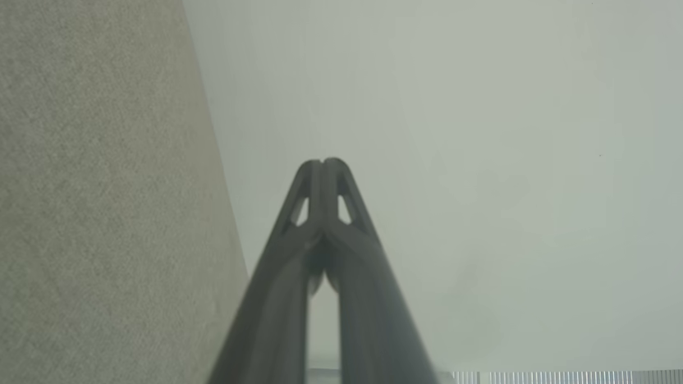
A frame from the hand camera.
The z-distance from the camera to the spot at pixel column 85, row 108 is 187 mm.
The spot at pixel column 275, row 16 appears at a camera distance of 519 mm.
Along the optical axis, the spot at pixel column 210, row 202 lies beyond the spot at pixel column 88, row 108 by 164 mm.
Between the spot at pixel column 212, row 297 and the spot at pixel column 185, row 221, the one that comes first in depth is the spot at pixel column 185, row 221.
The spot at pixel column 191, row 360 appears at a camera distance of 331 mm.
